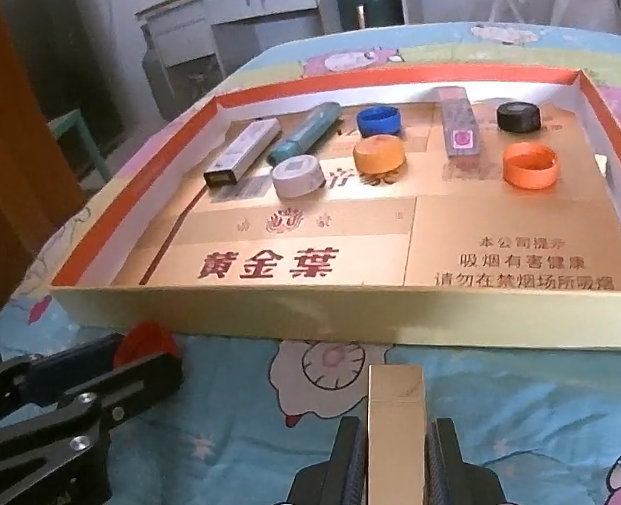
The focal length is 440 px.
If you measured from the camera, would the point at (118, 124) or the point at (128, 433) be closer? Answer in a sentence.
The point at (128, 433) is the nearer one.

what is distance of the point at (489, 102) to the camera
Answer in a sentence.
I'd say 29.4 cm.

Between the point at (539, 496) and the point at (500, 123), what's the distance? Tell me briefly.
Approximately 23.3 cm.

